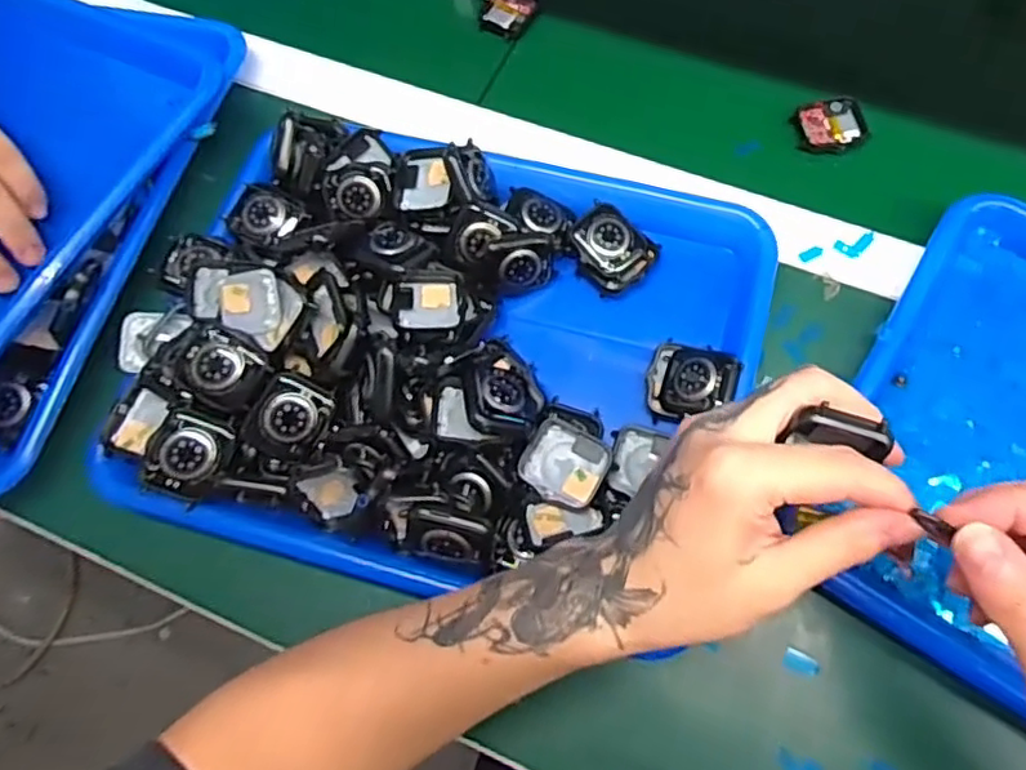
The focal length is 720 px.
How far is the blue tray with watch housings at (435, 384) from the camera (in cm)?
40.4
